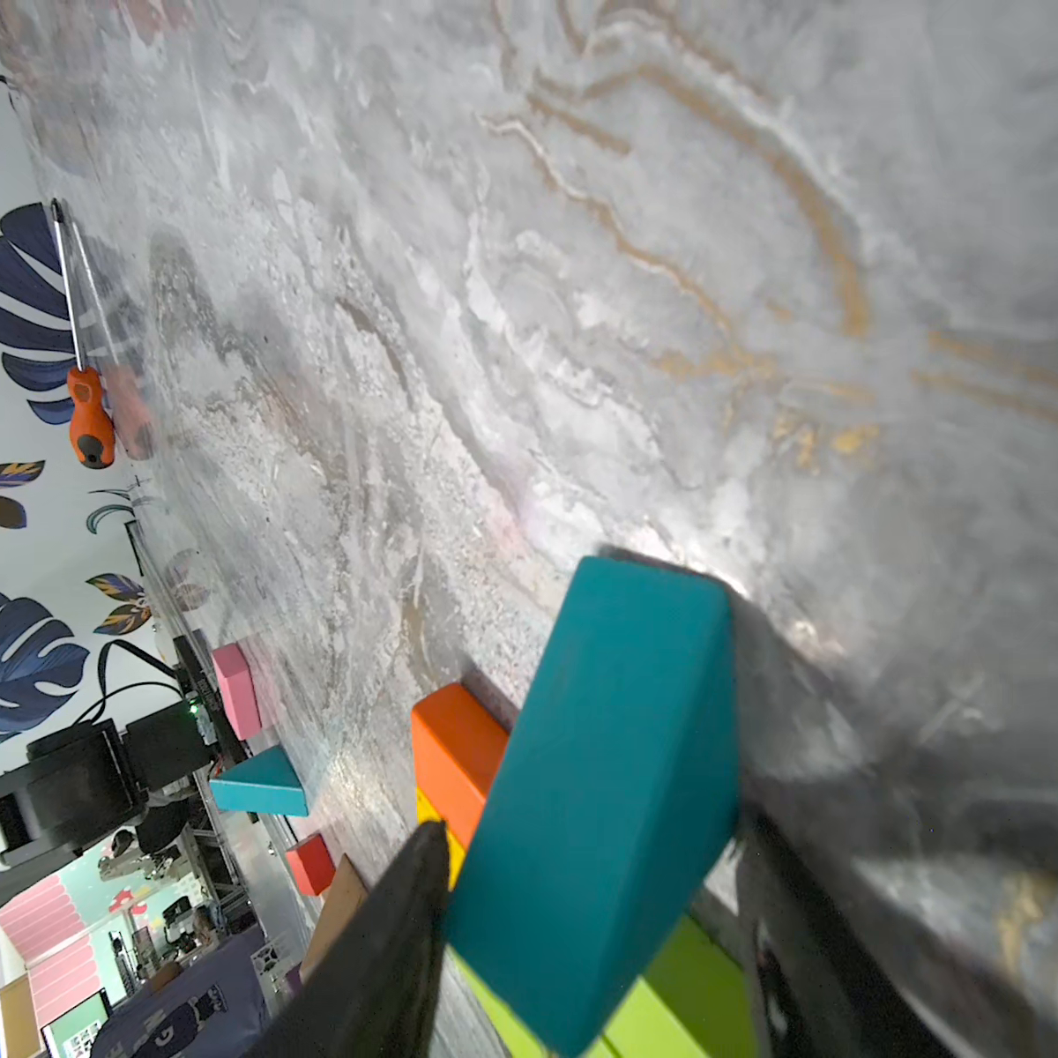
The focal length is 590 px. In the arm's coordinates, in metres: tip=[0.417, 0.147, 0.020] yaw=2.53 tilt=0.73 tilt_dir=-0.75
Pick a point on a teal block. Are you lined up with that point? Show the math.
Teal block: pixel (610, 809)
Where the gripper would land if lowered vertically: (603, 855)
Gap right in the image ≈ 0.007 m
Gap up in the image ≈ 0.018 m
Image right, in the arm's axes = (cos(yaw), sin(yaw)) = (cos(2.53), sin(2.53)) = (-0.819, 0.574)
Image up, in the arm's axes = (-sin(yaw), cos(yaw)) = (-0.574, -0.819)
Move = gap right × image right + gap up × image up = 0.007 × (-0.819, 0.574) + 0.018 × (-0.574, -0.819) = (-0.016, -0.011) m
Target = tip + move = (0.417, 0.147) + (-0.016, -0.011) = (0.401, 0.136) m
Distance to move = √((-0.016)² + (-0.011)²) = 0.019 m
Lined up (within 0.02 m)? 0.019 < 0.02, so yes
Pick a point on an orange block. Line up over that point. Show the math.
Orange block: pixel (458, 733)
Where the gripper would land if lowered vertically: (603, 855)
Gap right in the image ≈ -0.055 m
Gap up in the image ≈ -0.014 m (as if seen from straight overhead; perspective puts the point's pixel above the landing spot)
Image right, in the arm's axes = (cos(yaw), sin(yaw)) = (cos(2.53), sin(2.53)) = (-0.819, 0.574)
Image up, in the arm's axes = (-sin(yaw), cos(yaw)) = (-0.574, -0.819)
Move = gap right × image right + gap up × image up = -0.055 × (-0.819, 0.574) + (-0.014) × (-0.574, -0.819) = (0.053, -0.020) m
Target = tip + move = (0.417, 0.147) + (0.053, -0.020) = (0.470, 0.127) m
Distance to move = √(0.053² + (-0.020)²) = 0.057 m
Lined up before the move (within 0.02 m)? 0.057 ≥ 0.02, so no
